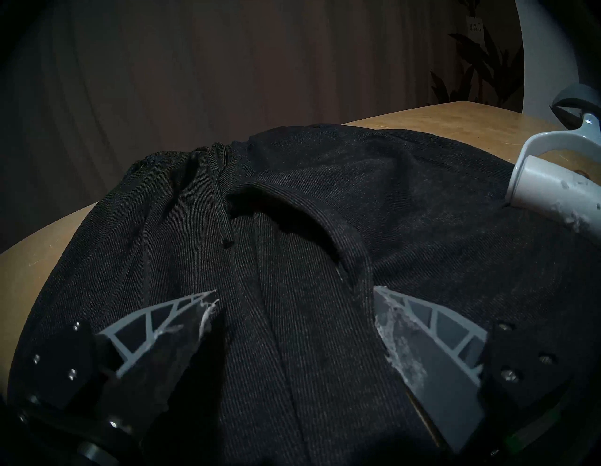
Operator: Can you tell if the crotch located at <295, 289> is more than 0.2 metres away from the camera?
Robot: nope
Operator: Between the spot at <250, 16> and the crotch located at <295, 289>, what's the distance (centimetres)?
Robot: About 108.8 centimetres.
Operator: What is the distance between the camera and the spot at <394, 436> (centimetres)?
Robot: Roughly 6.8 centimetres from the viewpoint.
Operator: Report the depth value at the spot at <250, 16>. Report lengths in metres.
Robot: It's about 0.754 metres away.
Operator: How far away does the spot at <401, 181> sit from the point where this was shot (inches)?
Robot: Close to 8.0 inches.
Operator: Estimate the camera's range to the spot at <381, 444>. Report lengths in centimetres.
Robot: I'd estimate 6.7 centimetres.
